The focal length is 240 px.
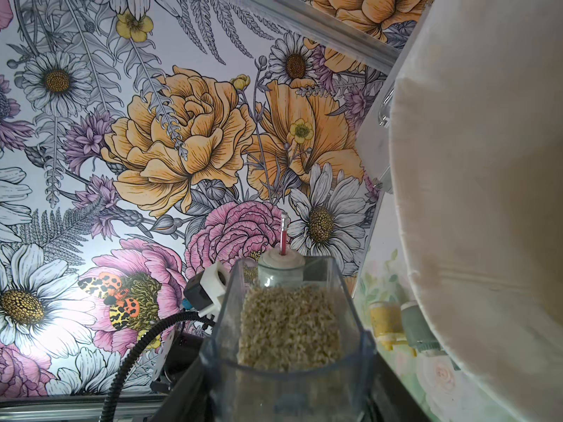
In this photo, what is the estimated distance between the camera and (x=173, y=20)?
0.533 m

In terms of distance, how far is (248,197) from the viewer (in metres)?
0.631

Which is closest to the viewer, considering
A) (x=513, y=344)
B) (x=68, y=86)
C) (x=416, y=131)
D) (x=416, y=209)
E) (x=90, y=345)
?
(x=513, y=344)

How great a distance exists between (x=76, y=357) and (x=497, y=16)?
37.39 inches

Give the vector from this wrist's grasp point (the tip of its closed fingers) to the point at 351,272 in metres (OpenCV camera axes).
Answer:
(0.223, 0.131, 0.654)

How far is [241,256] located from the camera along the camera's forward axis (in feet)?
2.158

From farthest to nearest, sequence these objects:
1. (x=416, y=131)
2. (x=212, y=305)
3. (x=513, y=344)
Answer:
1. (x=212, y=305)
2. (x=416, y=131)
3. (x=513, y=344)

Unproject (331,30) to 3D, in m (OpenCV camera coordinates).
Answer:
(0.120, -0.403, 0.579)

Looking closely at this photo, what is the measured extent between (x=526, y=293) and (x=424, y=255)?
8.3cm

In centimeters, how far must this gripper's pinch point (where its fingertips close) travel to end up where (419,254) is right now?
11.4

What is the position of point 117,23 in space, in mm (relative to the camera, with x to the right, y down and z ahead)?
(-339, -362, 516)

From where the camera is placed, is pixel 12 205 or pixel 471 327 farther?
pixel 12 205

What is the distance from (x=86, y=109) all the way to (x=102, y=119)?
32 millimetres

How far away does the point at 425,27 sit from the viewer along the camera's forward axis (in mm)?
179

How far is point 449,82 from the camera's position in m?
0.192

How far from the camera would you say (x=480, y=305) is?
0.459 feet

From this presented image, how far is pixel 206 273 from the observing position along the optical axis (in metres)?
0.282

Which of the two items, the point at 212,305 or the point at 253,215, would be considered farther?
the point at 253,215

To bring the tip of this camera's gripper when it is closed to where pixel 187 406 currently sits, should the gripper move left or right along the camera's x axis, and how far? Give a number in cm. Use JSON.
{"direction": "left", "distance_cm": 2.9}

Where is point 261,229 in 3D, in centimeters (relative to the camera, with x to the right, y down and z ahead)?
(-5.3, 4.9, 65.5)

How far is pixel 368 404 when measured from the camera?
0.075 m

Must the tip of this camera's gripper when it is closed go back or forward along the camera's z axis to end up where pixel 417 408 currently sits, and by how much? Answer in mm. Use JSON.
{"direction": "back", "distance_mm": 33}

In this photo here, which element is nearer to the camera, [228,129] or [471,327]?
[471,327]

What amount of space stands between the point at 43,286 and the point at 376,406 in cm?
78.5

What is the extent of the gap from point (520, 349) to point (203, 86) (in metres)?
0.638

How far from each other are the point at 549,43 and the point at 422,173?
11.8 centimetres

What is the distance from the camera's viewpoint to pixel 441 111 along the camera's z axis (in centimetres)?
19.9
